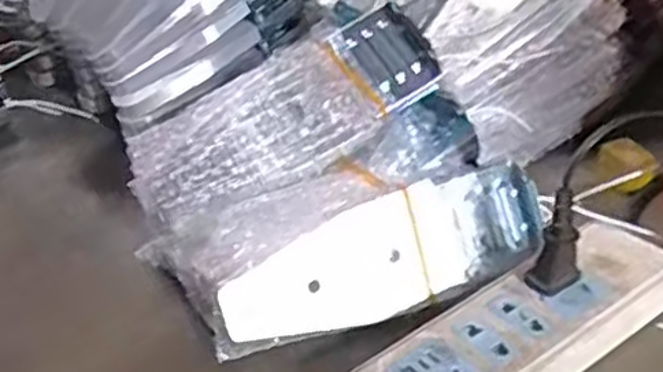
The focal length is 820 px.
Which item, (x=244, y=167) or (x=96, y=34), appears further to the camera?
(x=96, y=34)

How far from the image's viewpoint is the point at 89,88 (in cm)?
65.4

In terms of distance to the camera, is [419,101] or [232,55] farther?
[232,55]

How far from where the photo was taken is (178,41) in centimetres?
58.7

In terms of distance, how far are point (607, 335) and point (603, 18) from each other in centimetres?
24.0

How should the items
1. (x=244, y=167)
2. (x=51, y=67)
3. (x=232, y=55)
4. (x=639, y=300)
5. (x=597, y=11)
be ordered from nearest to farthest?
(x=639, y=300), (x=244, y=167), (x=597, y=11), (x=232, y=55), (x=51, y=67)

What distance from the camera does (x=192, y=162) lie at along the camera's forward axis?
1.513 ft

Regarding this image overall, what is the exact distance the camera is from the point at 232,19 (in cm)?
60.3

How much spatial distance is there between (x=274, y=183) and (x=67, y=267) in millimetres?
154

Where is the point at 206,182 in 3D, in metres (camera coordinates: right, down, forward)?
(-0.071, -0.002, 0.458)

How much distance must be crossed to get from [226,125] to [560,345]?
0.703 ft

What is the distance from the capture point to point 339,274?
429 millimetres

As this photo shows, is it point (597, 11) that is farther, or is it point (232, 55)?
point (232, 55)

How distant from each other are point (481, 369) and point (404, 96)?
0.174 m

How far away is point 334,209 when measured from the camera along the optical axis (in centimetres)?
43.6

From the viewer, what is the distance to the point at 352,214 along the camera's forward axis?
0.429m

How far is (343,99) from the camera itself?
47.4cm

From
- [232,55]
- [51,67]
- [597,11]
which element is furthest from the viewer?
[51,67]

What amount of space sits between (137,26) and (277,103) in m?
0.154

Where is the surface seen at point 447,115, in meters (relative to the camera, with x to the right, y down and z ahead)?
(0.067, -0.041, 0.495)

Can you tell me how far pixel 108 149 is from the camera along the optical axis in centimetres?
60.6

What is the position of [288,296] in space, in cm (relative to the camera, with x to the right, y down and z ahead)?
(-2.2, 5.7, 41.8)
